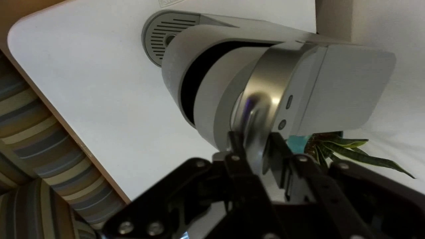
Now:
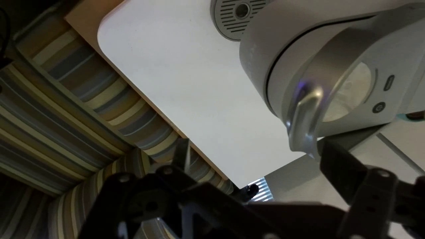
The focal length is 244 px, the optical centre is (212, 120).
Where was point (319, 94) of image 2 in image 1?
moved
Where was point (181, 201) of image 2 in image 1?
on the gripper
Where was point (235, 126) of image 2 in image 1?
[157, 156]
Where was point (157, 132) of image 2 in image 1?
[65, 156]
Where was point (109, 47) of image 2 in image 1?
[20, 50]
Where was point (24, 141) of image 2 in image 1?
out of view
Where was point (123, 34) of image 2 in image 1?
[41, 38]
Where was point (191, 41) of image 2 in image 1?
[119, 60]
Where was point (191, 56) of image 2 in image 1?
[117, 75]
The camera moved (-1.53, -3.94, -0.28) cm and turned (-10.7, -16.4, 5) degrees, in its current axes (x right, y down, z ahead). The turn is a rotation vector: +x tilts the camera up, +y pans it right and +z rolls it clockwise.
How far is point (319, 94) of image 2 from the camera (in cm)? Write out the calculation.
Same point in image 1: it moved, so can't triangulate
Estimated depth ≈ 16.5 cm
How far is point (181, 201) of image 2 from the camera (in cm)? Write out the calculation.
Same point in image 1: it moves with the camera, so can't triangulate
Estimated depth ≈ 9.5 cm
